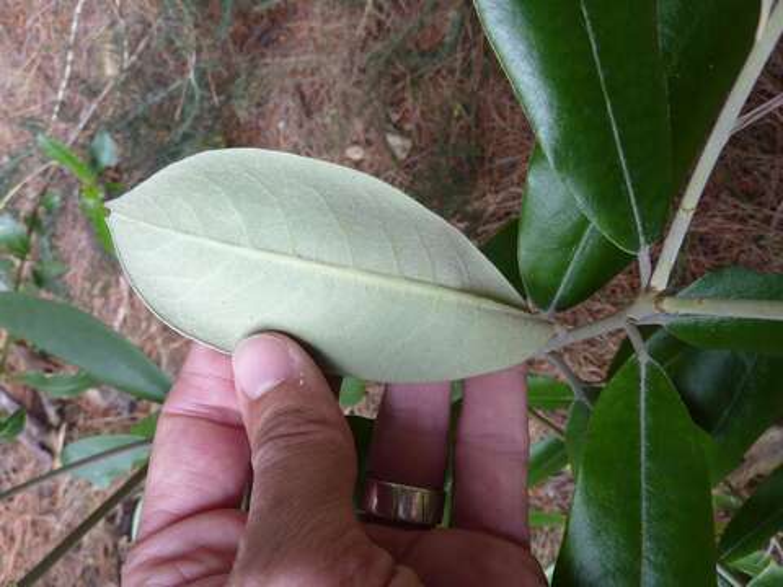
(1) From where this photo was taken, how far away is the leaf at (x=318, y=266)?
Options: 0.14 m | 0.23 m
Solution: 0.23 m
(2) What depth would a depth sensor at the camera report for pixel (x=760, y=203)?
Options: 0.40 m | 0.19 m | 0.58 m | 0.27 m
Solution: 0.40 m
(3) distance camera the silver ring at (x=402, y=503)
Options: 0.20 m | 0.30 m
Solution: 0.30 m
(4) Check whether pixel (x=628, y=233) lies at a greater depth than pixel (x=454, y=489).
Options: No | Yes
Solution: No
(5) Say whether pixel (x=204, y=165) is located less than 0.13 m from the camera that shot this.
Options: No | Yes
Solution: No
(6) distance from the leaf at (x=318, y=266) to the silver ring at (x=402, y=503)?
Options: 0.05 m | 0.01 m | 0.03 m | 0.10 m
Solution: 0.10 m
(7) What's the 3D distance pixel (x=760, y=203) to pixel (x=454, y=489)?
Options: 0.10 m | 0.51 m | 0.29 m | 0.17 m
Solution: 0.17 m
